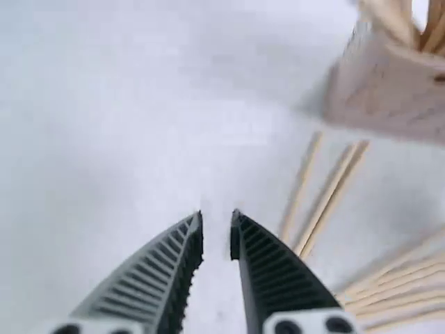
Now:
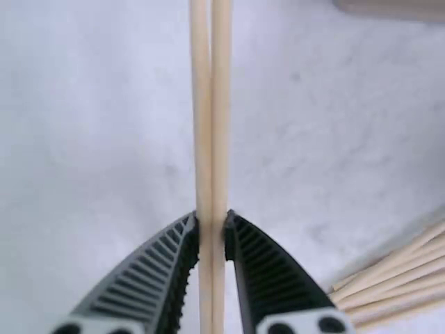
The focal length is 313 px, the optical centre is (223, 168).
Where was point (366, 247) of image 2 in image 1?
[342, 278]
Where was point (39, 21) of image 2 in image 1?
[135, 103]
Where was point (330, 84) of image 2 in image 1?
[318, 158]
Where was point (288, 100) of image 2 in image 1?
[290, 166]
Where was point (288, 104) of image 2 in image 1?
[289, 169]
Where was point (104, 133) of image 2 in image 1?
[163, 176]
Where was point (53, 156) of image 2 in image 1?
[125, 189]
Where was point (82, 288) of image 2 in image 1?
hidden
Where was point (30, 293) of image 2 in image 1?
[85, 292]
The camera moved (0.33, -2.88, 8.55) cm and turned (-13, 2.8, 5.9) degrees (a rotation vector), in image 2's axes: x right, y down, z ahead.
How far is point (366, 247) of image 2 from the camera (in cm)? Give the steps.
Same point in image 1: (342, 278)
Lens distortion: small
With the camera's turn undone = (342, 278) rotated by (13, -2.8, -5.9) degrees = (326, 191)
Disparity in y = 191 - 247 = -56 px
Pixels from centre = 191 - 168 = 23 px
Depth = (focal length * move down - pixels from centre * move ahead) / disparity = (313 * (-2.88) - 23 * 8.55) / (-56) = (-901.44 - 196.65) / (-56) = -1098.09 / (-56) = 19.6 cm
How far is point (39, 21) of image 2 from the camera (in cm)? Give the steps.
Same point in image 1: (135, 103)
Lens distortion: small
With the camera's turn undone = (135, 103) rotated by (13, -2.8, -5.9) degrees = (100, 34)
Disparity in x = 100 - 39 = 61 px
Pixels from centre = 100 - 223 = -123 px
Depth = (focal length * move right - pixels from centre * move ahead) / disparity = (313 * 0.33 - (-123) * 8.55) / 61 = (103.29 - (-1051.65)) / 61 = 1154.94 / 61 = 18.9 cm
